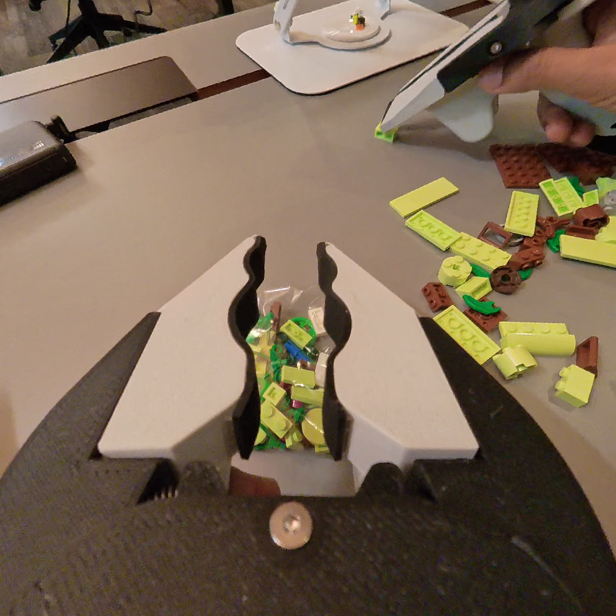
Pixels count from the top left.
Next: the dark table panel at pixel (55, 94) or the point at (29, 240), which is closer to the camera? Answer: The point at (29, 240) is in front.
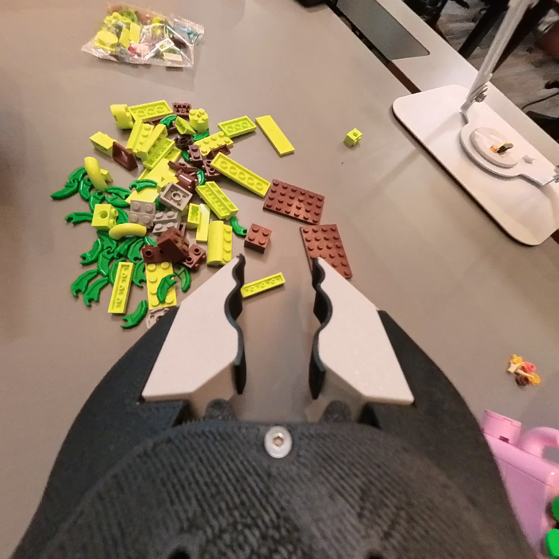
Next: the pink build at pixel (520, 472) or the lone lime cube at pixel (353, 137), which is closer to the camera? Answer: The pink build is in front.
